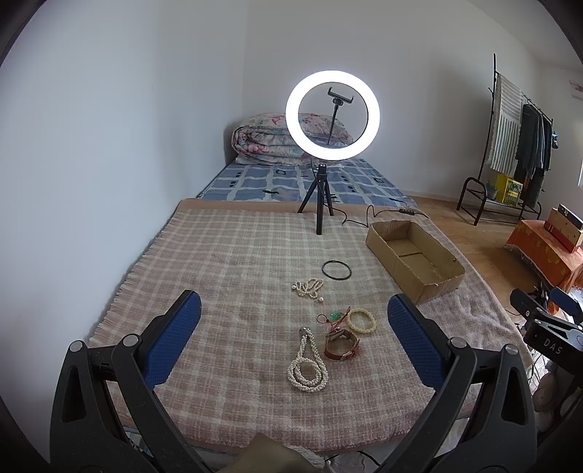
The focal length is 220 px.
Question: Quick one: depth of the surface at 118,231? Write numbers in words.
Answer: forty-one centimetres

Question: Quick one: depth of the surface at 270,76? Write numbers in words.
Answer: one hundred forty-six centimetres

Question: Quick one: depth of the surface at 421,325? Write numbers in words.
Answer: eight centimetres

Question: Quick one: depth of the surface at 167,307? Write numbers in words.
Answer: thirty-seven centimetres

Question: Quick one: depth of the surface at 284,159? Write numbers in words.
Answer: one hundred thirty-four centimetres

